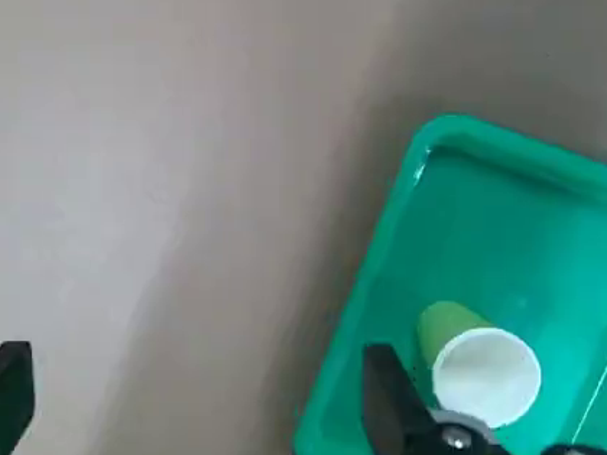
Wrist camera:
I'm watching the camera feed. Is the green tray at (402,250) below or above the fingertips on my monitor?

Above

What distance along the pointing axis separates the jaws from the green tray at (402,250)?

Around 325 millimeters

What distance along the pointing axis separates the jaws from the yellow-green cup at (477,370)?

Around 232 millimeters

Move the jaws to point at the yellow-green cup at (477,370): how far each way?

181 millimeters to the right, then 123 millimeters down

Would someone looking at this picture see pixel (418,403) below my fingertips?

Yes

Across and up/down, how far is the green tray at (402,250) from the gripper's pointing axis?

151 millimeters to the right, then 60 millimeters down

